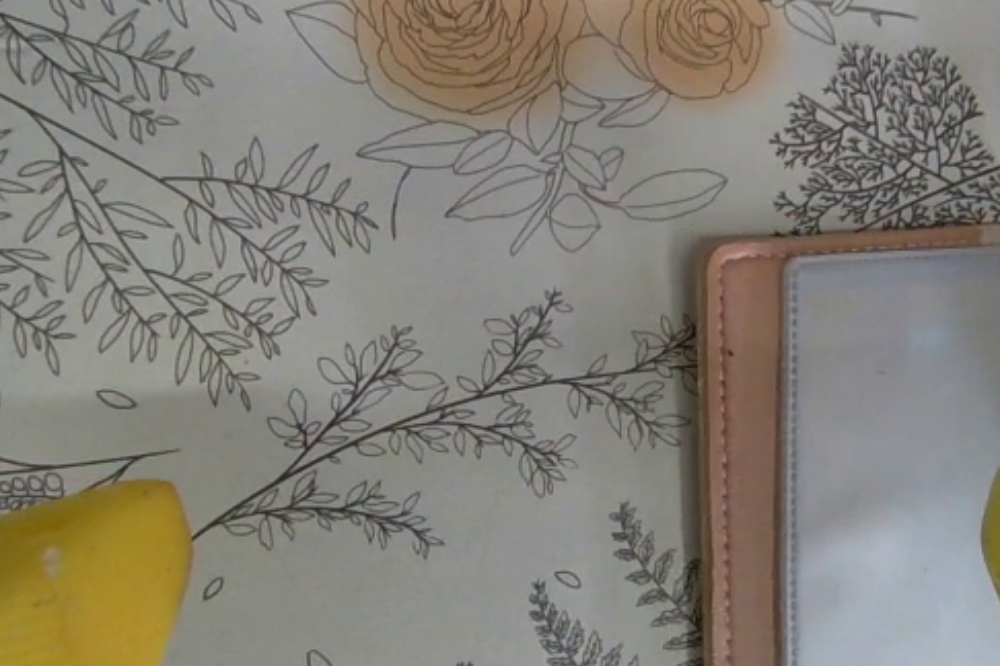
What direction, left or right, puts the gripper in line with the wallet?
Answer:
right
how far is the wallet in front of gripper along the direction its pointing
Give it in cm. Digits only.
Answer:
5
